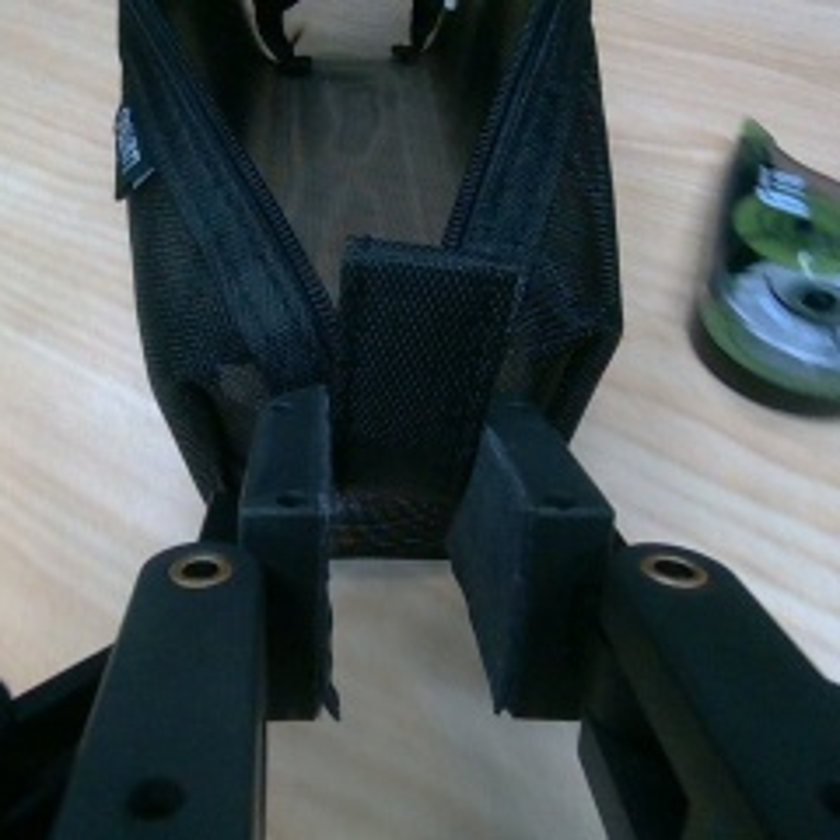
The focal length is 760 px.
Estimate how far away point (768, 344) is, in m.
0.16
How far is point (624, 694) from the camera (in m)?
0.07
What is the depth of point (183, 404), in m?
0.10
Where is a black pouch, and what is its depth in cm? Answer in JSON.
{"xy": [407, 173], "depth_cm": 22.7}
